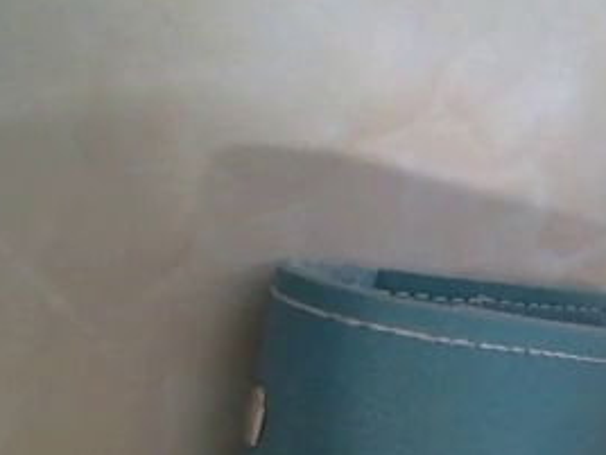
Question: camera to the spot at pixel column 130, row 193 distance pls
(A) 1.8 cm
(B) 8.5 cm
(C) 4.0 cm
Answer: B

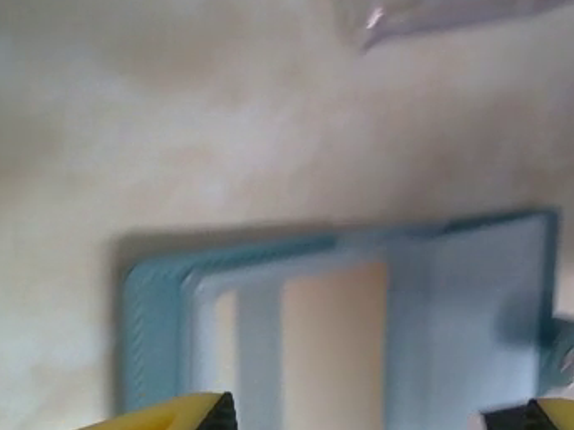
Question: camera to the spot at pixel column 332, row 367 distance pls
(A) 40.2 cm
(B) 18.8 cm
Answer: B

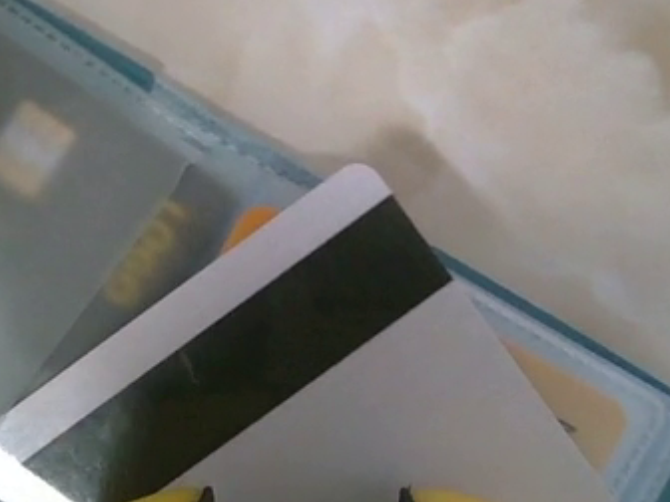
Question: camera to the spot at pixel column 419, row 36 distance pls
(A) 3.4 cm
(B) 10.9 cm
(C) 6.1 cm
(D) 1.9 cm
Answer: B

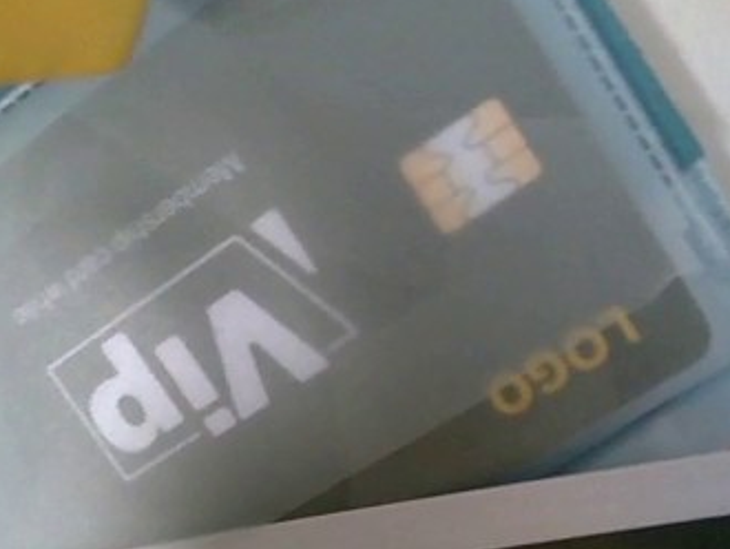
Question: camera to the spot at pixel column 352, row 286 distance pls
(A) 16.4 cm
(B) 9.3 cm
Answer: B

